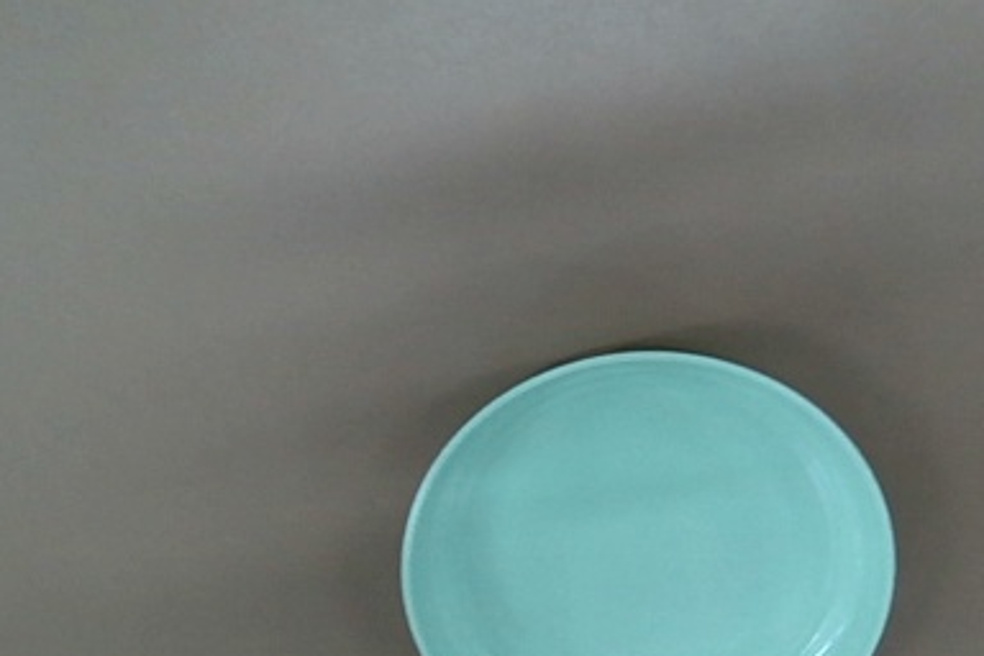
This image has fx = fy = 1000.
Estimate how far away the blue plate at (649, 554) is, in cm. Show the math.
Actual size ≈ 19.5 cm
Edges: (403, 566), (893, 566)
Size in pixels = 893 - 403 = 490 px
Depth = focal length × actual size / size in pixels = 1000 × 19.5 / 490 = 39.8 cm
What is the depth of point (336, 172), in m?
0.366
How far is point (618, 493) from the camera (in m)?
0.408
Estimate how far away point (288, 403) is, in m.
0.399
